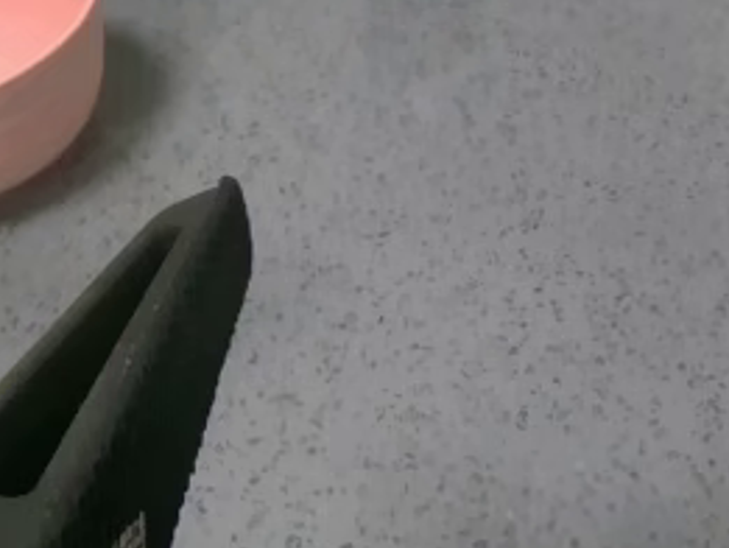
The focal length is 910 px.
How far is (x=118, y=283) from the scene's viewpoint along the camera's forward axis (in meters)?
0.107

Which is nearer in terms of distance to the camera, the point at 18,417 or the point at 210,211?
the point at 18,417

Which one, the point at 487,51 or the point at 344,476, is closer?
the point at 344,476

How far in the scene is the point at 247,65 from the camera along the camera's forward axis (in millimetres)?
456

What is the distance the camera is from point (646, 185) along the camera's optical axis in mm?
373

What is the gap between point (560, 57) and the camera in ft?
1.452

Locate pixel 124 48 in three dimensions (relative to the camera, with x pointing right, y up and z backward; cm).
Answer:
(-11.7, 11.2, -47.5)

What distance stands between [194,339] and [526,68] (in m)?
0.360

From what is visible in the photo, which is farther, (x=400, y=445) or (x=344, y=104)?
(x=344, y=104)

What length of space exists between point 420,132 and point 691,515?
0.211 meters

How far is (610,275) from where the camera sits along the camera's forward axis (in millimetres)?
341

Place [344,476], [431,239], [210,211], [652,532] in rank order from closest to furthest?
[210,211]
[652,532]
[344,476]
[431,239]

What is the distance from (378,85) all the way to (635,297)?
172 mm

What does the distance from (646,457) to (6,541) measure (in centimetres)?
24.4

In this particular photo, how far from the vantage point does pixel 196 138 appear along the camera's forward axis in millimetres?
420

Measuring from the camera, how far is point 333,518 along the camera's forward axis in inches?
11.17

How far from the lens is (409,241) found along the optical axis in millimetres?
363

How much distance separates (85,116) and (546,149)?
0.194 meters

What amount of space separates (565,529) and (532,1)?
30.7 cm

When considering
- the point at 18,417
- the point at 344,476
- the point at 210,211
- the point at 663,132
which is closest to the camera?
the point at 18,417

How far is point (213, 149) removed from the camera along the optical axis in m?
0.414

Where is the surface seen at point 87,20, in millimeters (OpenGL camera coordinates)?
(-103, 97, -364)

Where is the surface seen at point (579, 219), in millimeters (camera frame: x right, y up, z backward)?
(88, 22, -363)
